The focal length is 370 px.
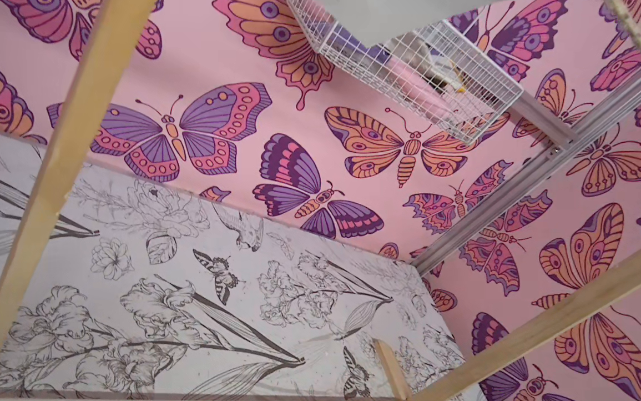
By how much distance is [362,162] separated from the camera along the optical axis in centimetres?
75.0

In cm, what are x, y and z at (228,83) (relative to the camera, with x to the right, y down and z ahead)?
(-14.2, -16.3, 56.0)

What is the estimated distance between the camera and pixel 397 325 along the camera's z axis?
768 mm

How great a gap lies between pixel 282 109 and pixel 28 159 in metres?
0.381

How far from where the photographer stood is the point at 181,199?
1.978 ft

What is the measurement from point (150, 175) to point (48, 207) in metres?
0.503

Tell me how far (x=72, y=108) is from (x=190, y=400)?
370mm

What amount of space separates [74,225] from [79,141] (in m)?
0.391

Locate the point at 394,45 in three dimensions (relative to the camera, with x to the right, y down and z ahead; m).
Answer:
(0.076, -0.159, 0.451)

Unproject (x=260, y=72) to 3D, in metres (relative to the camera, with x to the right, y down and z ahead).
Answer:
(-0.095, -0.177, 0.566)

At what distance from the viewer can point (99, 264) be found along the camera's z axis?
0.427 meters

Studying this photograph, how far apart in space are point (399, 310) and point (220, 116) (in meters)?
0.524

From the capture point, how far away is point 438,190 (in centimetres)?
87.0

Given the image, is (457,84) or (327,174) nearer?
(457,84)

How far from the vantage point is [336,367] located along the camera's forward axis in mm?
580

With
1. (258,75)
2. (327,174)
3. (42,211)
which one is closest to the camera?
(42,211)

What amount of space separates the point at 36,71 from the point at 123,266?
26.9 centimetres

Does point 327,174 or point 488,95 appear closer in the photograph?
point 488,95

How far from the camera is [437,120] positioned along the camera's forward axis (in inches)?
19.74

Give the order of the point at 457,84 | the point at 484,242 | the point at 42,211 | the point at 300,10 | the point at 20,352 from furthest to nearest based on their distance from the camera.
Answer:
the point at 484,242 → the point at 457,84 → the point at 300,10 → the point at 20,352 → the point at 42,211

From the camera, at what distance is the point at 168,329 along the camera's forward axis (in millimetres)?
432

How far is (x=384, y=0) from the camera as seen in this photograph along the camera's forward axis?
0.195m

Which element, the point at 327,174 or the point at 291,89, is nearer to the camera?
the point at 291,89
